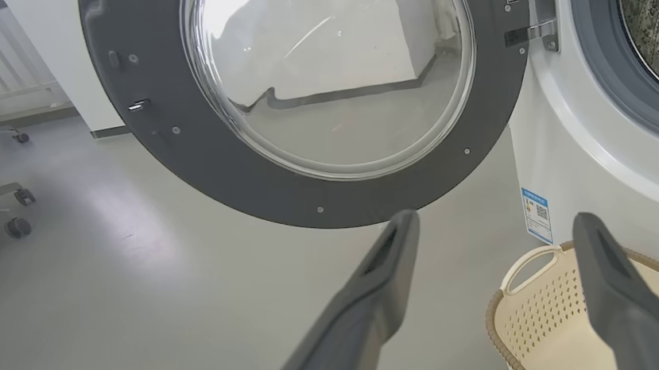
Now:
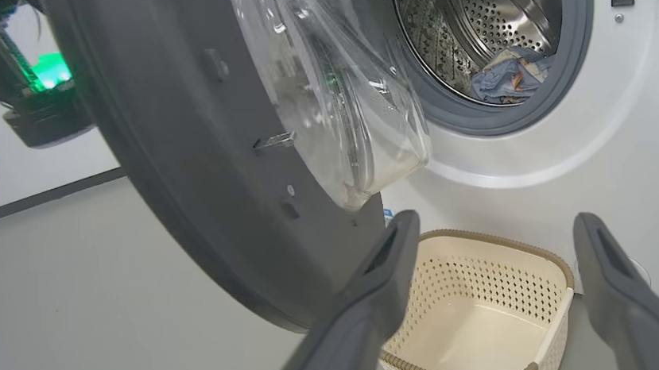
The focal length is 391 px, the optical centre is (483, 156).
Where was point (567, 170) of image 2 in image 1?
out of view
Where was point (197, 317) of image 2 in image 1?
[350, 251]
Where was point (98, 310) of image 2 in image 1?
hidden
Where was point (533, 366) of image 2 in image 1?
out of view
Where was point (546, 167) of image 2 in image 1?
out of view
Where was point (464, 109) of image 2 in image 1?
out of view
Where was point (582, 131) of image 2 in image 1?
out of view
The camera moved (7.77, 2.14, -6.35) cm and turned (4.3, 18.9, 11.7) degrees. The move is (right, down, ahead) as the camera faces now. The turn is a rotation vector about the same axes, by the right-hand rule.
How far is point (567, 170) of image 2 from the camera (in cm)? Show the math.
In image 1: out of view, so can't triangulate
Depth by eye ≈ 47.9 cm
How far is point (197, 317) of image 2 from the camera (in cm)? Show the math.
In image 1: (350, 251)
Lens distortion: too large to triangulate
Depth by eye ≈ 73.5 cm
